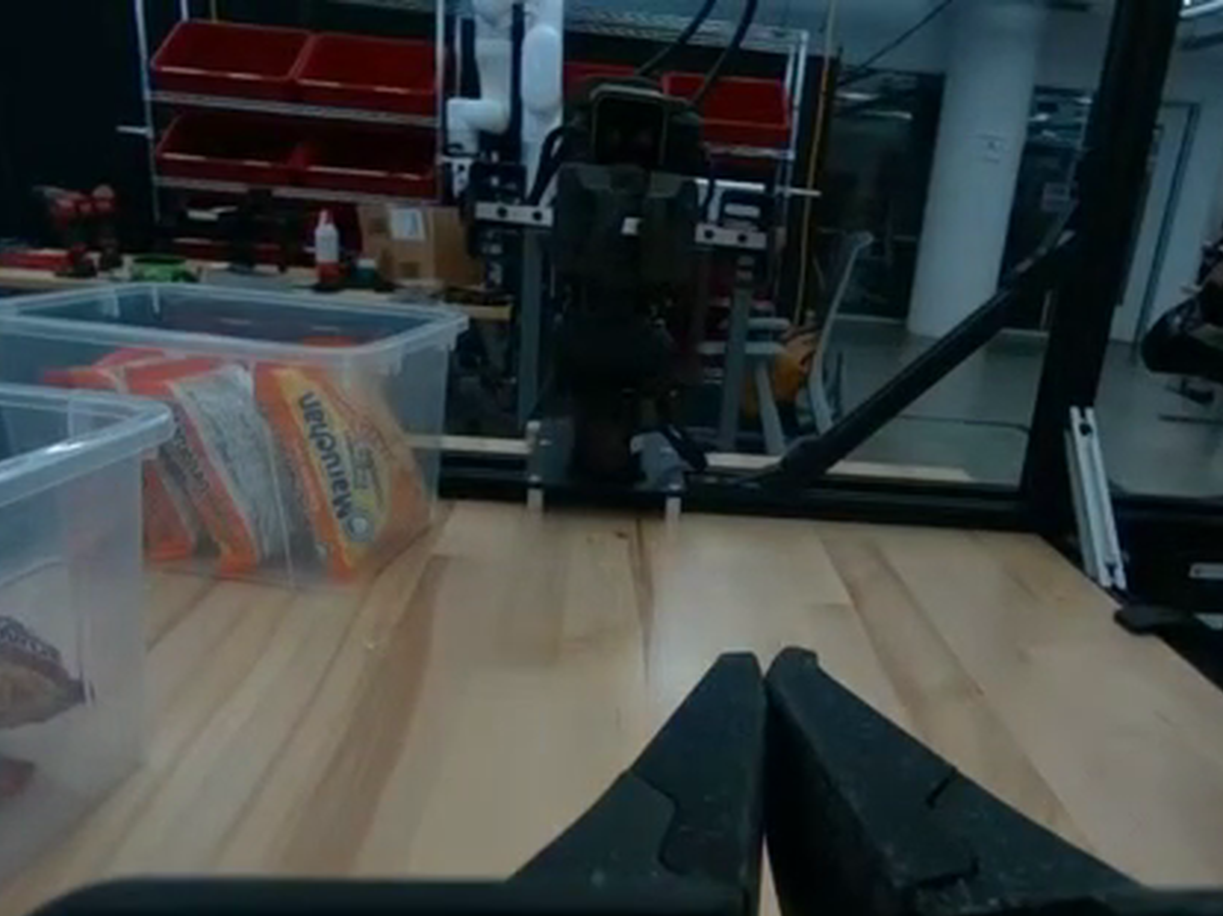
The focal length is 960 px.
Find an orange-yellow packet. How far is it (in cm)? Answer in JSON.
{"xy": [337, 428], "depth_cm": 53.1}
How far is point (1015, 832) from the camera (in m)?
0.07
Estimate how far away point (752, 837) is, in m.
0.07
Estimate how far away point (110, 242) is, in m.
3.02
